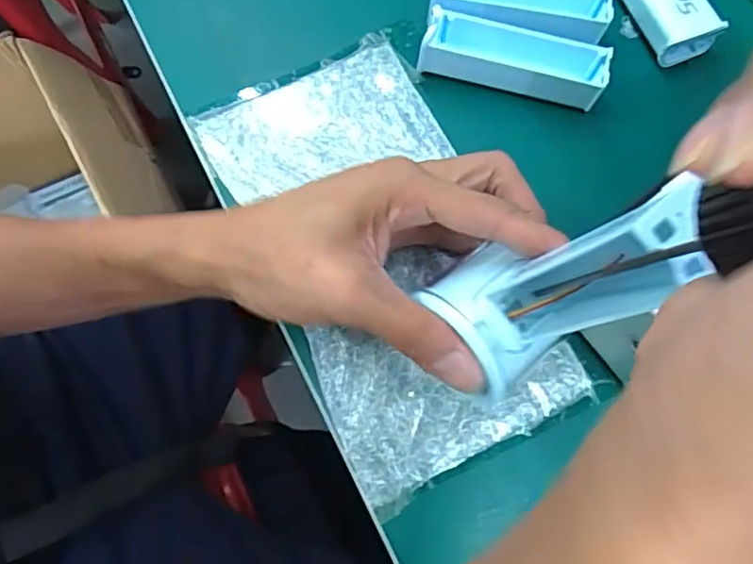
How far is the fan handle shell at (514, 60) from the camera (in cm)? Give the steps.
Endpoints: (421, 40), (608, 84)
Physical size ~ 10.8 cm
Apparent size = sqrt((608 - 421)**2 + (84 - 40)**2) = 192 px
Focal length ~ 610 px
Distance from the camera = focal length * physical size / apparent size = 610 * 10.8 / 192 = 34.3 cm
